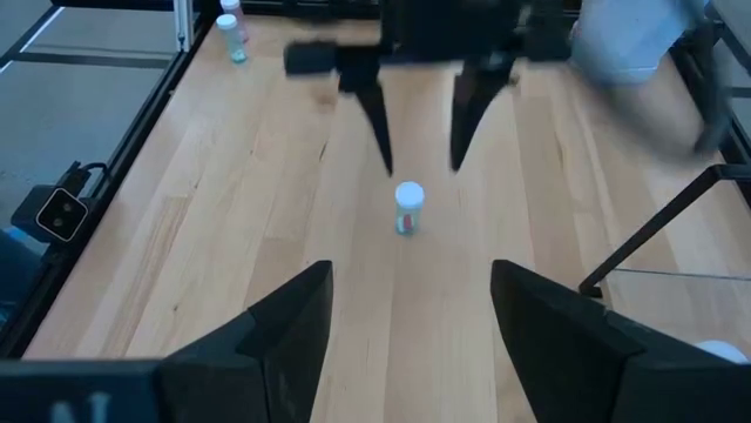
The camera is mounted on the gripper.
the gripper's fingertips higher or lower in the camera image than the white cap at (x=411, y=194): Lower.
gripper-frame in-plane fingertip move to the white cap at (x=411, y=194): Right by 0.023 metres, then down by 0.058 metres.
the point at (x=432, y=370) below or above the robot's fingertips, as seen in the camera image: Below.
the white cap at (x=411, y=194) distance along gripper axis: 0.246 metres.
